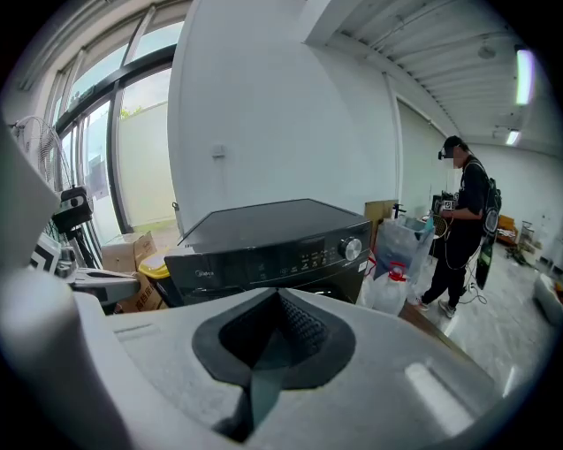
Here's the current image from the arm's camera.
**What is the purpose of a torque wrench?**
A torque wrench is used to tighten a fastener to a specified torque.

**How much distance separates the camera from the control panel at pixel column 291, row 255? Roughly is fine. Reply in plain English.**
Roughly 12 inches from the viewpoint.

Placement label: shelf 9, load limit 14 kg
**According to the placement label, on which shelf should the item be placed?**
Shelf 9

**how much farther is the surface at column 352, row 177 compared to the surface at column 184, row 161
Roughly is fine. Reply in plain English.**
Roughly 15 inches.

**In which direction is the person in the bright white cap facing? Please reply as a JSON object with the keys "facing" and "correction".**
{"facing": "left", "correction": "The cap is dark, not bright white."}

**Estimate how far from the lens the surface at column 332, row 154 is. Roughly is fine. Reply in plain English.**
Roughly 40 inches from the viewpoint.

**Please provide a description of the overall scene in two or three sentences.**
The photo shows a bright indoor space with white walls, in which a dark Midea appliance with a control panel and a round dial stands in front of the gripper. A person wearing a backpack stands to the right, near some clear plastic bags. Tall windows and cardboard boxes are visible to the left.

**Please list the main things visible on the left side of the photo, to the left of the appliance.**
Windows, cardboard boxes, a fan, robotic equipment

